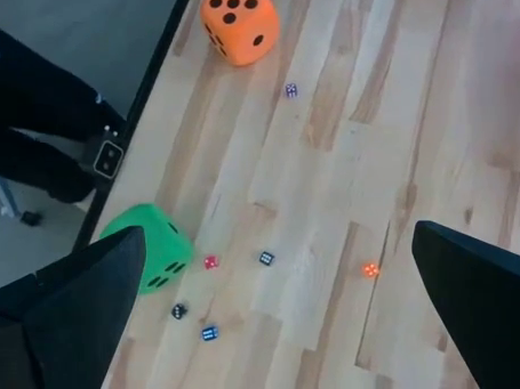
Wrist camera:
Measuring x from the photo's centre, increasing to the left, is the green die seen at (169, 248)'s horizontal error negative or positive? Positive
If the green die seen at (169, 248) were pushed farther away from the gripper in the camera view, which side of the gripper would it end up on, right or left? Left
